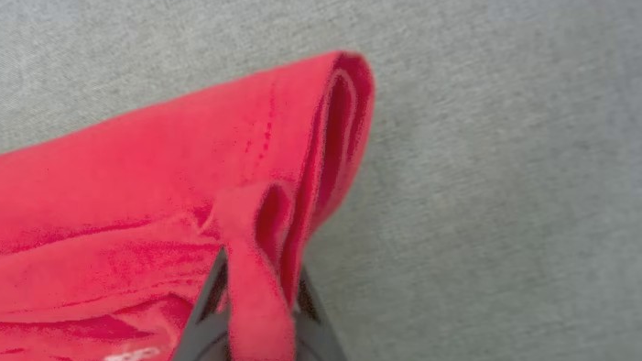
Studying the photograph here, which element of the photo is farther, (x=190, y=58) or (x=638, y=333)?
(x=190, y=58)

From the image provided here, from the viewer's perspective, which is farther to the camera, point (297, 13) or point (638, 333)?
point (297, 13)

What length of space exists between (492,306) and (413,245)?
0.031 m

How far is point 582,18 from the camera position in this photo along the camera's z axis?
167 mm

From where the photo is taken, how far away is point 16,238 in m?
0.165

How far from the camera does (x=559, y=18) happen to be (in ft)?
0.552

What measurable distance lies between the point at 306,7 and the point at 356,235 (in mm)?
90

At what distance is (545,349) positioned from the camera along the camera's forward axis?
0.145 metres

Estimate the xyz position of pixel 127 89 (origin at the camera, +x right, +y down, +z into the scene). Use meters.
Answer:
(-0.080, -0.038, 0.181)

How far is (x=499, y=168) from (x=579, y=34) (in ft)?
0.172

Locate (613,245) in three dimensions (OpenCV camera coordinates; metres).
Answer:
(0.090, 0.020, 0.150)

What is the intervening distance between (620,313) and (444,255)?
54 mm

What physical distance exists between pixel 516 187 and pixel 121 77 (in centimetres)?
15.6

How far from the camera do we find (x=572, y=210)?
0.153m

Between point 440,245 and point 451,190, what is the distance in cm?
1.9

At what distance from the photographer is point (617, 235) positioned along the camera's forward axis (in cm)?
15.0

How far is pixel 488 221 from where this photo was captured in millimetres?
155

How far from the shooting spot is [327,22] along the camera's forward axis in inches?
7.01

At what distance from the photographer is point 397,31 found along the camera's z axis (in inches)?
6.85

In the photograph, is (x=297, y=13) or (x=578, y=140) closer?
(x=578, y=140)

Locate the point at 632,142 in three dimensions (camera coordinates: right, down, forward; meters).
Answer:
(0.097, -0.011, 0.156)
